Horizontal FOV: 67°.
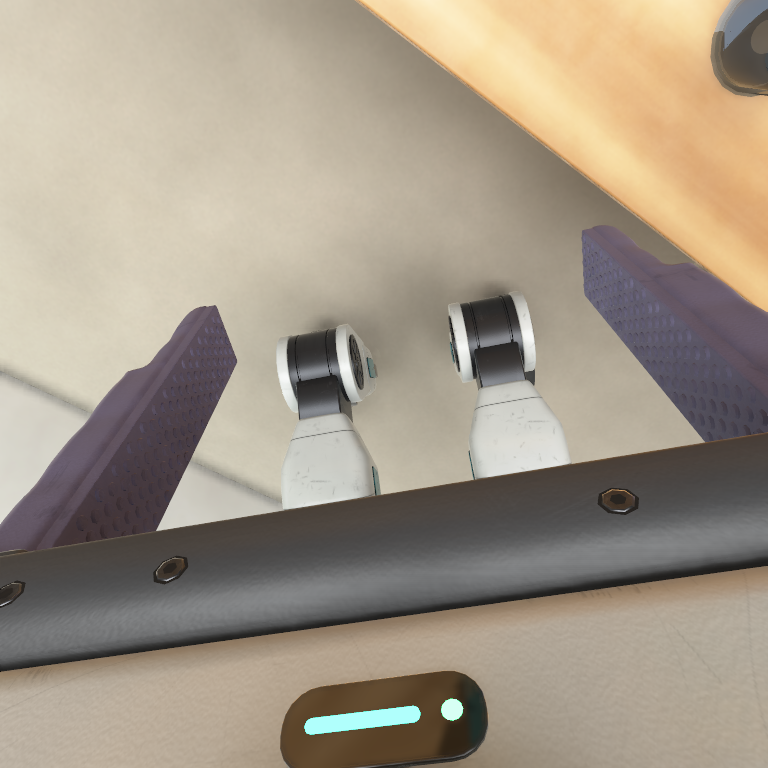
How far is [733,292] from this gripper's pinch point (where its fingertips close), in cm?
10.5

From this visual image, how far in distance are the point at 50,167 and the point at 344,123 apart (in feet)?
1.890

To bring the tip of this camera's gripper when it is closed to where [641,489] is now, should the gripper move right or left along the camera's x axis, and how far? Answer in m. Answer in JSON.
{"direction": "right", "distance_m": 0.027}

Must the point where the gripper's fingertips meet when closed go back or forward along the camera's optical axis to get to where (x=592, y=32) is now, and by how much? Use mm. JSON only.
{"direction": "forward", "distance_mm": 157}

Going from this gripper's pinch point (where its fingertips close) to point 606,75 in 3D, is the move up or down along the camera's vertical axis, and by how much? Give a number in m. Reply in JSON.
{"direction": "up", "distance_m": 0.171}

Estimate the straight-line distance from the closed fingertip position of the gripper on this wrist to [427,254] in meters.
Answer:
1.023

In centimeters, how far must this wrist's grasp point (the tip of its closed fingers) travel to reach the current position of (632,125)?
28.5

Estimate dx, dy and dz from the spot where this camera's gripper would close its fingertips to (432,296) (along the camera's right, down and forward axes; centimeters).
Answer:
(9.9, -15.9, 103.7)

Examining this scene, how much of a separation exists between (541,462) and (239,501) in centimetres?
94.8

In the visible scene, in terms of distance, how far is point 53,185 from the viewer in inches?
44.44

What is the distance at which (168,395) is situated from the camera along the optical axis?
158mm

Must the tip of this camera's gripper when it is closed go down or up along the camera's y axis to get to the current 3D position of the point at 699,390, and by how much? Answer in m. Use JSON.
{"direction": "down", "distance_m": 0.032}

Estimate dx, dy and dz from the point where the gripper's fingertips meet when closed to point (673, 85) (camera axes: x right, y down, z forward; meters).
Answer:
(0.185, -0.166, 0.172)

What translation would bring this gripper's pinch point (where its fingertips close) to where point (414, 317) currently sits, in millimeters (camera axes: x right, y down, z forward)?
(62, -116, 1062)

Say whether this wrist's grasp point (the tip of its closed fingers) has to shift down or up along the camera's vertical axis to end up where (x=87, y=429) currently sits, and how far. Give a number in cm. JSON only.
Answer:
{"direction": "down", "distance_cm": 4.1}

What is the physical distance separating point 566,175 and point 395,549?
3.882ft

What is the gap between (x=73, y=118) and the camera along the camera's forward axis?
3.506ft

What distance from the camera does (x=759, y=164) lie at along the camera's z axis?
1.320 ft

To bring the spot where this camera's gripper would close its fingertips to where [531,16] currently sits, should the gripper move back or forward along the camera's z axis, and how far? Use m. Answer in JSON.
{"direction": "forward", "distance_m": 0.153}

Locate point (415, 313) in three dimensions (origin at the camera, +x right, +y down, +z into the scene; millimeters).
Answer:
(69, -155, 1263)
